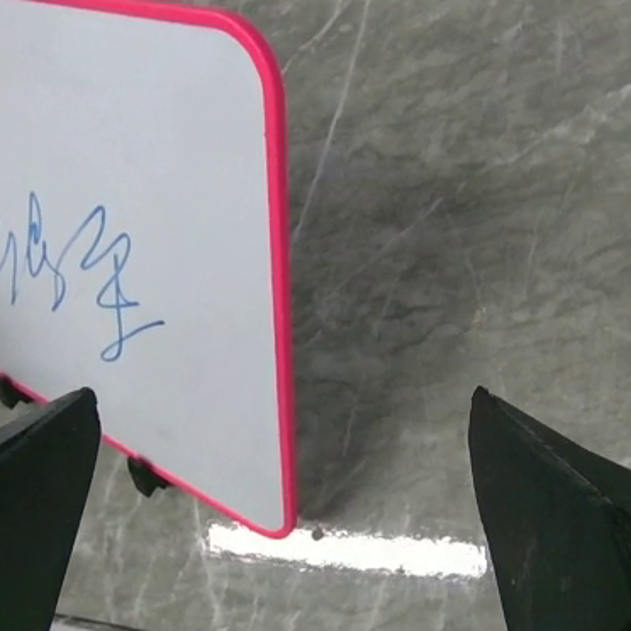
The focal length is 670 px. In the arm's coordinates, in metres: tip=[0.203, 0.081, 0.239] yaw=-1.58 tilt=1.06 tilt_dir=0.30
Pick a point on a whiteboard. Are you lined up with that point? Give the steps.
Whiteboard: at (77, 150)
Spot straight below the gripper: (509, 401)
Gap right in the picture ≈ -0.156 m
Gap up in the picture ≈ 0.115 m
Picture right, in the arm's axes = (cos(yaw), sin(yaw)) = (cos(-1.58), sin(-1.58)) = (-0.009, -1.000)
Picture up, in the arm's axes = (-sin(yaw), cos(yaw)) = (1.000, -0.009)
Move = gap right · picture right + gap up · picture up = -0.156 · (-0.009, -1.000) + 0.115 · (1.000, -0.009) = (0.116, 0.155) m
New position = tip + move = (0.203, 0.081) + (0.116, 0.155) = (0.319, 0.236) m
Distance to move = √(0.116² + 0.155²) = 0.194 m
Lined up (within 0.02 m)? 0.194 ≥ 0.02, so no
